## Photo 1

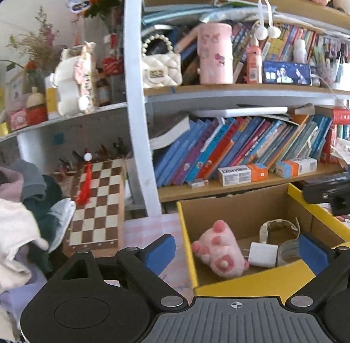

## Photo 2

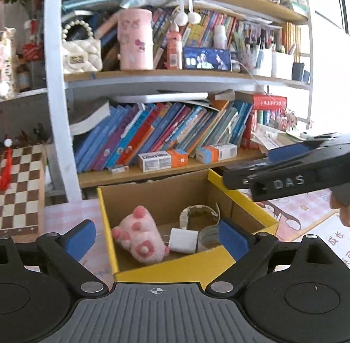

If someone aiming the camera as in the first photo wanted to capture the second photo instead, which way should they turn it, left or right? Right.
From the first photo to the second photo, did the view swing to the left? No.
